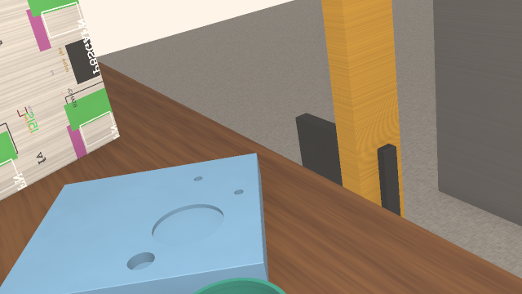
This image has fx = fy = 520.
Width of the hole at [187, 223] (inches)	2.1
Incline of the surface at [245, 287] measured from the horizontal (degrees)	90
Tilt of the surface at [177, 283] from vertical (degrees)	0
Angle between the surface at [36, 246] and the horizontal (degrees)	0
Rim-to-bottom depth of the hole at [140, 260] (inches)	0.3
